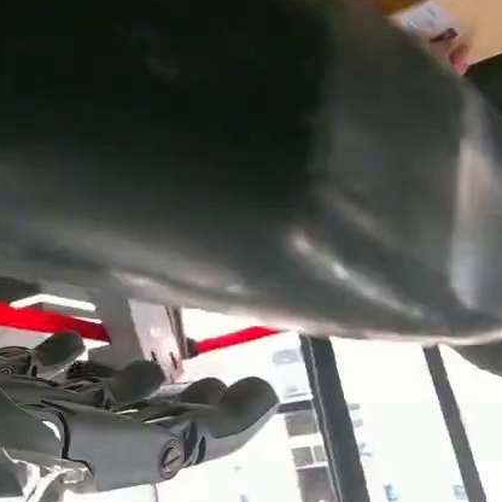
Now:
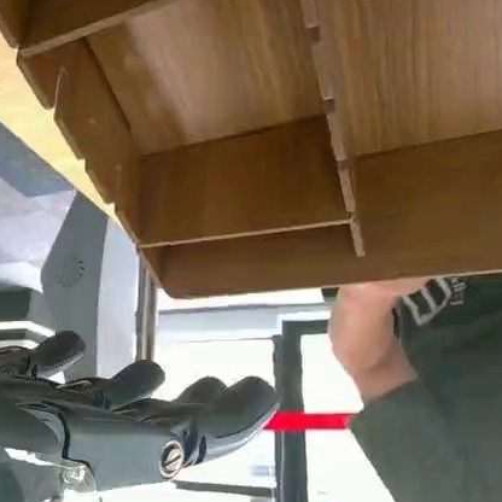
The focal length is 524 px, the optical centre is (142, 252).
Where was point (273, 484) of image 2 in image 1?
[310, 397]
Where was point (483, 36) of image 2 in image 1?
out of view
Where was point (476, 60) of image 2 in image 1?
out of view
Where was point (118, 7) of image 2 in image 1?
out of view
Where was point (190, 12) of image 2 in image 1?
out of view
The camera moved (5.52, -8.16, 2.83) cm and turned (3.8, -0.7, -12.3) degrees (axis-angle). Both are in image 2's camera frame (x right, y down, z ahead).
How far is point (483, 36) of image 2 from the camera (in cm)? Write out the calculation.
Match in image 1: out of view, so can't triangulate
Depth ≈ 18.9 cm
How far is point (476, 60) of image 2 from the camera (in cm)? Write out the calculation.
Match in image 1: out of view, so can't triangulate
Depth ≈ 19.6 cm
